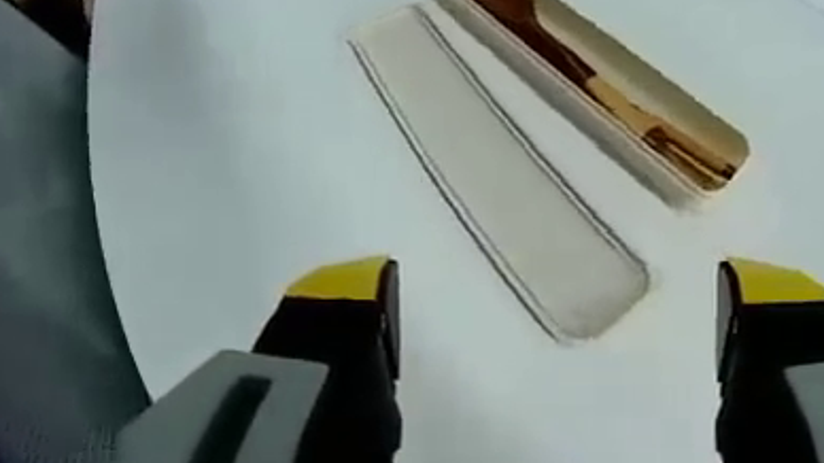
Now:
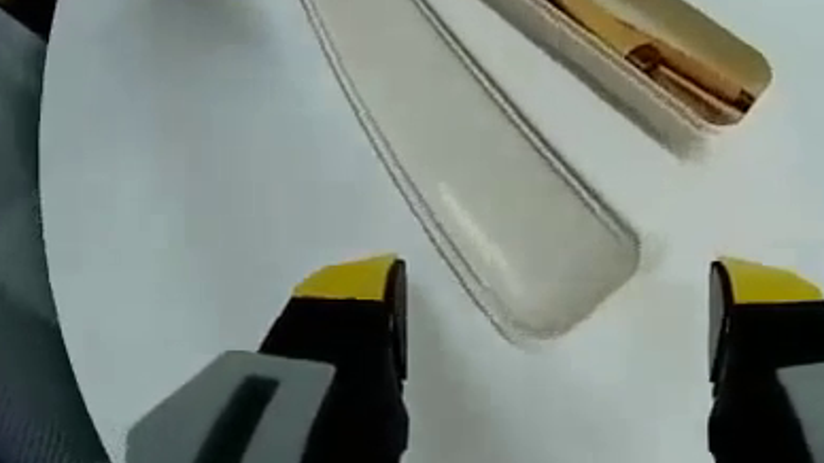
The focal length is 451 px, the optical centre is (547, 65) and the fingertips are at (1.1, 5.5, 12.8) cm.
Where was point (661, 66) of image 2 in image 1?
[667, 143]
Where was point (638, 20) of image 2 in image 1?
[651, 107]
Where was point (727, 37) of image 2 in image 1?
[718, 122]
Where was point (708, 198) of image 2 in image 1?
[702, 246]
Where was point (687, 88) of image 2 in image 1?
[686, 160]
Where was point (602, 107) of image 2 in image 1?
[620, 172]
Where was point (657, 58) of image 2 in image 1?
[664, 137]
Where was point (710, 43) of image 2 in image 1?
[705, 126]
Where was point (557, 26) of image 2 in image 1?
[586, 108]
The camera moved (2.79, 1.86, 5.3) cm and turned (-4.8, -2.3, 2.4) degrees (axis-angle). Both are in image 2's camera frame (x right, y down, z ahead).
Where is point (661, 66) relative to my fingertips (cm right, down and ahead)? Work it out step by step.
Same point in image 1: (667, 143)
Lens distortion: too large to triangulate
Depth ≈ 17.1 cm
Right of the camera = (x - centre x) · depth / focal length = (661 - 547) · 17.1 / 451 = 4.3 cm
Down from the camera = (y - centre y) · depth / focal length = (66 - 65) · 17.1 / 451 = 0.0 cm
From the fingertips = (right, down, depth) - fingertips = (4.3, 0.0, 17.1) - (1.1, 5.5, 12.8) = (3.2, -5.5, 4.3) cm
Would the fingertips close on that exact spot? no
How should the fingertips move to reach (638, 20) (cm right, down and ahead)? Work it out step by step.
Same point in image 1: (651, 107)
Lens distortion: small
Without the rotation = (651, 107) rotated by (4.8, 2.3, -2.4) degrees = (671, 65)
Shift in y = 65 - 20 = 45 px
Pixels from centre = 65 - 65 = 0 px
Depth = (focal length · move down - pixels from centre · move ahead) / shift = (451 · 1.86 - 0 · 5.3) / 45 = (838.86 - 0) / 45 = 838.86 / 45 = 18.6 cm
Right of the camera = (x - centre x) · depth / focal length = (638 - 547) · 18.6 / 451 = 3.8 cm
Down from the camera = (y - centre y) · depth / focal length = (20 - 65) · 18.6 / 451 = -1.9 cm
From the fingertips = (right, down, depth) - fingertips = (3.8, -1.9, 18.6) - (1.1, 5.5, 12.8) = (2.7, -7.4, 5.8) cm
Would the fingertips close on that exact spot? no
